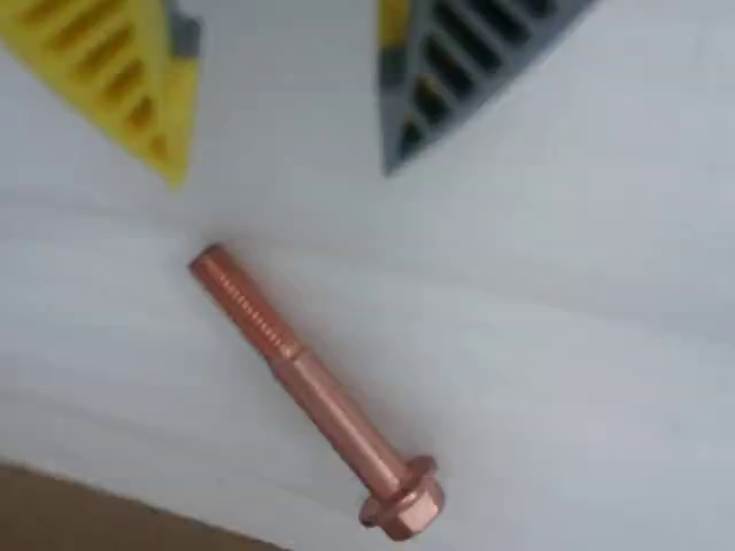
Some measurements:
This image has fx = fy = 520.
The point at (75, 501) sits 0.16 m from the camera.
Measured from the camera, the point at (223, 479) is 0.17 m away.
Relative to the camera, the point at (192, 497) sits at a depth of 0.17 m.
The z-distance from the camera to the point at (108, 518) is 0.16 m.
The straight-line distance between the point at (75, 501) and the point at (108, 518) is 0.01 m.
